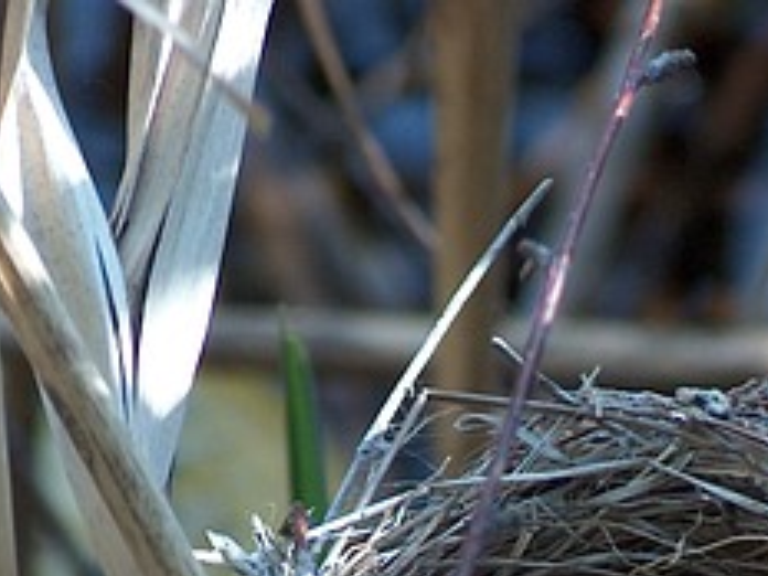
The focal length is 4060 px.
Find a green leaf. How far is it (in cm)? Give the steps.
Pixel: (302, 428)
Opposite edges: (289, 329), (316, 521)
Span in the image = √((316 − 289)² + (521 − 329)²) = 194 px
Physical span ≈ 2.1 cm
Depth = focal length × physical span / span in the image = 4060 × 2.1 / 194 = 43.9 cm
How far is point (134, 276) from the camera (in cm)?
37.1
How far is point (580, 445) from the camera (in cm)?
45.1
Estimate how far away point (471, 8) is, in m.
0.51
